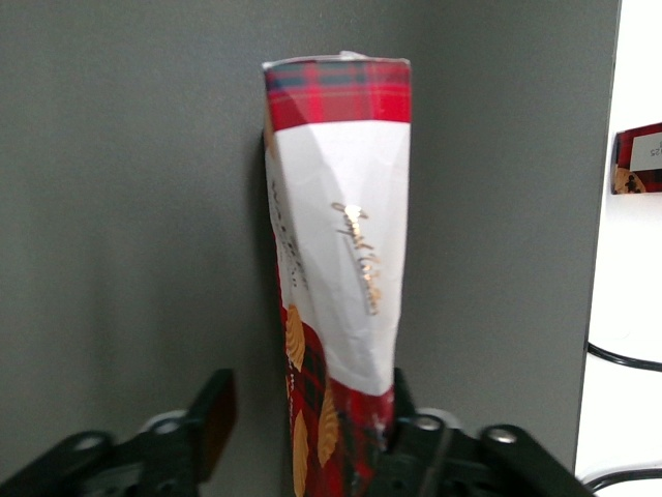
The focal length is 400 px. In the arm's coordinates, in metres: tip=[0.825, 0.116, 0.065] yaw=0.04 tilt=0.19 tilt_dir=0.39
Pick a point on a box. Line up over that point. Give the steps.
Box: at (336, 238)
Where the gripper would land: (304, 382)
Error right in the image ~ 0.004 m
Error up in the image ~ 0.062 m
Image right, in the arm's axes = (cos(yaw), sin(yaw)) = (cos(0.04), sin(0.04)) = (0.999, 0.040)
Image up, in the arm's axes = (-sin(yaw), cos(yaw)) = (-0.040, 0.999)
Move = error right * image right + error up * image up = 0.004 * (0.999, 0.040) + 0.062 * (-0.040, 0.999) = (0.002, 0.062) m
Goal = tip + move = (0.825, 0.116) + (0.002, 0.062) = (0.827, 0.178) m
Distance to move = sqrt(0.002**2 + 0.062**2) = 0.062 m
Lined up before the move (within 0.02 m)? 0.062 >= 0.02, so no
